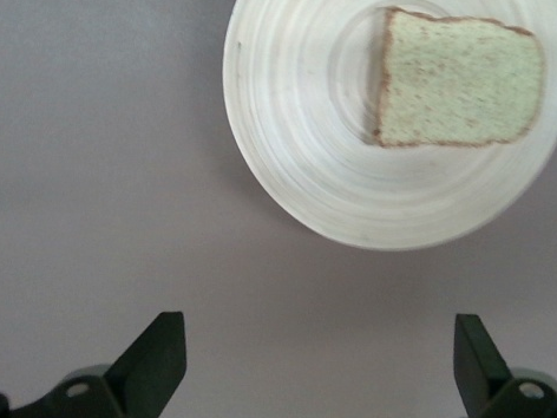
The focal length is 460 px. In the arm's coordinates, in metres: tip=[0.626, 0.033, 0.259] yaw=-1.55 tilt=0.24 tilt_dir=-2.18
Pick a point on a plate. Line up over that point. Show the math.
Plate: pixel (308, 116)
Spot straight below the gripper: (281, 180)
Offset right in the picture: about 0.027 m
Offset up in the picture: about 0.052 m
Picture right, in the arm's axes = (cos(yaw), sin(yaw)) = (cos(-1.55), sin(-1.55)) = (0.021, -1.000)
Picture up, in the arm's axes = (-sin(yaw), cos(yaw)) = (1.000, 0.021)
Move = offset right * picture right + offset up * picture up = 0.027 * (0.021, -1.000) + 0.052 * (1.000, 0.021) = (0.053, -0.026) m
Goal = tip + move = (0.626, 0.033) + (0.053, -0.026) = (0.679, 0.007) m
Distance to move = sqrt(0.053^2 + (-0.026)^2) = 0.059 m
Lined up before moving (within 0.02 m)? 0.059 >= 0.02, so no
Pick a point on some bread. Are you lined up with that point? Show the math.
Bread: pixel (460, 80)
Spot straight below the gripper: (281, 180)
Offset right in the picture: about 0.158 m
Offset up in the picture: about 0.080 m
Picture right, in the arm's axes = (cos(yaw), sin(yaw)) = (cos(-1.55), sin(-1.55)) = (0.021, -1.000)
Picture up, in the arm's axes = (-sin(yaw), cos(yaw)) = (1.000, 0.021)
Move = offset right * picture right + offset up * picture up = 0.158 * (0.021, -1.000) + 0.080 * (1.000, 0.021) = (0.083, -0.156) m
Goal = tip + move = (0.626, 0.033) + (0.083, -0.156) = (0.709, -0.123) m
Distance to move = sqrt(0.083^2 + (-0.156)^2) = 0.177 m
Lined up (within 0.02 m)? 0.177 >= 0.02, so no
